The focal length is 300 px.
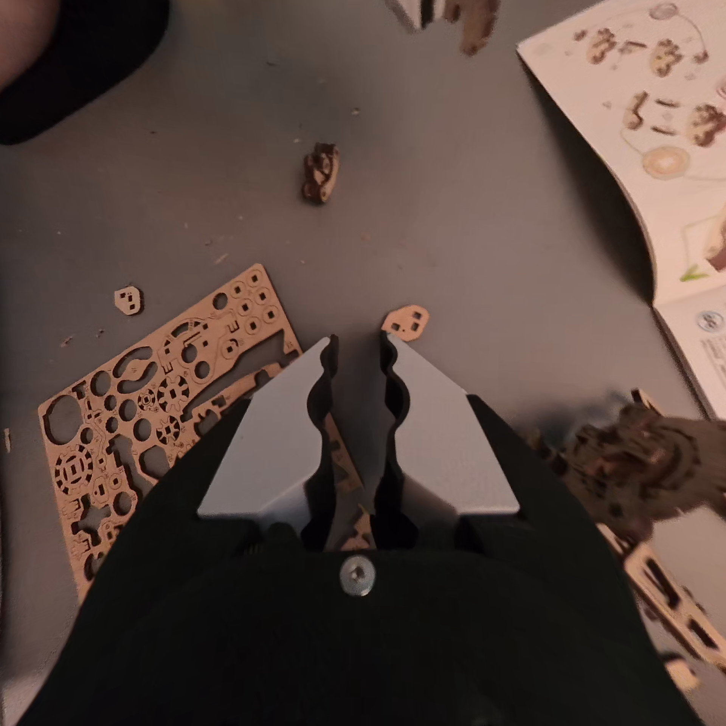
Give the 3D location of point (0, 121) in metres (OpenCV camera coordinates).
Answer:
(-0.269, -0.179, 0.226)

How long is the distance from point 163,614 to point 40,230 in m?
0.303

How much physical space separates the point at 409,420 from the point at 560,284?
0.108 m

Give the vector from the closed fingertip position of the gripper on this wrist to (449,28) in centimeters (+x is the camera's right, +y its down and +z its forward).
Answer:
(4.9, -16.9, 1.3)

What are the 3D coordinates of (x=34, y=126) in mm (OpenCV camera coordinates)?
(-248, -179, 230)

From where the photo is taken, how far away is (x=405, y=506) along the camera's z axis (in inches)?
2.89

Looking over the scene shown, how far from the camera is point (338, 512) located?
0.150 metres

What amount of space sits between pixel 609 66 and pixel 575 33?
1.12 inches

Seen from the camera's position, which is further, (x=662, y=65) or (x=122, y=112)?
(x=122, y=112)

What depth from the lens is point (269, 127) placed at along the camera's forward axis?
0.187m

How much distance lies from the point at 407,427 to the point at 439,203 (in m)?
0.127

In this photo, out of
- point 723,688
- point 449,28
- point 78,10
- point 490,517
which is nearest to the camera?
point 490,517

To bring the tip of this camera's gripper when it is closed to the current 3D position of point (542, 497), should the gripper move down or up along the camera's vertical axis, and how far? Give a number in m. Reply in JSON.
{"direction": "down", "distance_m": 0.042}

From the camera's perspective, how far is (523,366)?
0.458 feet

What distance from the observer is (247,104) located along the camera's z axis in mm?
193

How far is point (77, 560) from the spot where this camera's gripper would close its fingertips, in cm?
20.9

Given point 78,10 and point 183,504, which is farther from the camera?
point 78,10

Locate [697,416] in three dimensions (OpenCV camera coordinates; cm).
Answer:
(13.5, 2.1, 12.3)

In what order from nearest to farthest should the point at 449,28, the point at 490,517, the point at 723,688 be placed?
the point at 490,517 → the point at 723,688 → the point at 449,28

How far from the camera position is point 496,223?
0.491 feet

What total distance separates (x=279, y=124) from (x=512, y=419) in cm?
21.3

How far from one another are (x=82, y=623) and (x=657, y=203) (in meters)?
0.204

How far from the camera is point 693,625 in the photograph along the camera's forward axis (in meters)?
0.079

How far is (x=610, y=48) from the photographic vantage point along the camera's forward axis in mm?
142

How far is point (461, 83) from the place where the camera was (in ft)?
0.530

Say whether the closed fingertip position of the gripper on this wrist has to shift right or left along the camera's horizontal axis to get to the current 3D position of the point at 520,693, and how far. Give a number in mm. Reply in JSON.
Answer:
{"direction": "right", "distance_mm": 22}

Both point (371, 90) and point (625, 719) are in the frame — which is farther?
point (371, 90)
